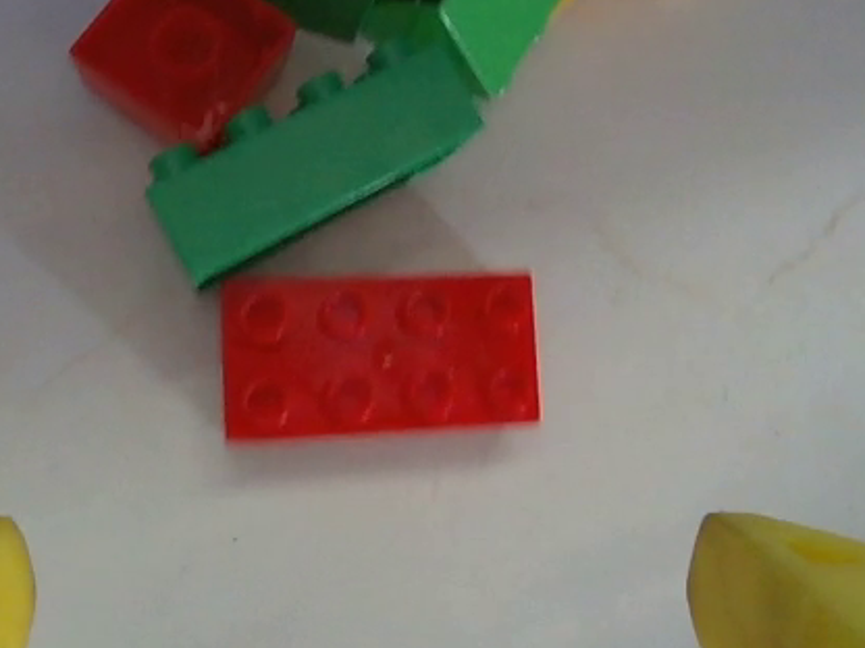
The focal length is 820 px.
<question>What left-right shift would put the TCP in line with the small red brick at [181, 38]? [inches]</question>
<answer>Left by 1.3 inches</answer>
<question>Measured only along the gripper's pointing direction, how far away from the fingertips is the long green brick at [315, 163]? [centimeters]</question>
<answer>7.3 centimeters</answer>
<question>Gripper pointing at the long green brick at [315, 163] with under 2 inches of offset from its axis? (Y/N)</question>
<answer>Y</answer>
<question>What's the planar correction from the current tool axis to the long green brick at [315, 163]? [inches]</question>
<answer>Left by 0.3 inches / up by 0.9 inches</answer>
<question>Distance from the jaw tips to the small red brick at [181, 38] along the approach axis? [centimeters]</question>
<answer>9.0 centimeters</answer>
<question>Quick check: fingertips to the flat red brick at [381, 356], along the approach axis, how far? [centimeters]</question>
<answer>6.6 centimeters</answer>
